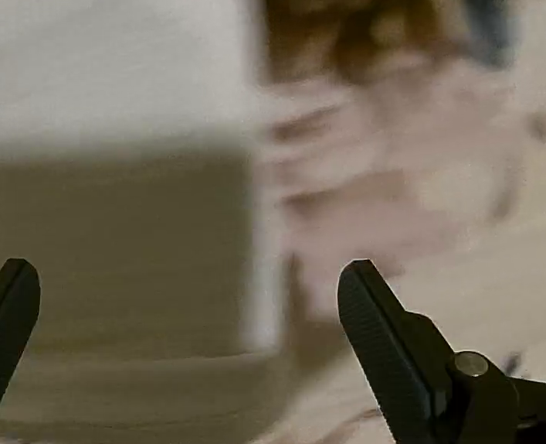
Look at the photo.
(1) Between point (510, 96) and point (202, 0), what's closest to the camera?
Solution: point (202, 0)
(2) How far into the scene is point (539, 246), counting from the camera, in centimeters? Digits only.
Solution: 21.0
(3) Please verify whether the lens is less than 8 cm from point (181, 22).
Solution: no
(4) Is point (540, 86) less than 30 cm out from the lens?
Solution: yes
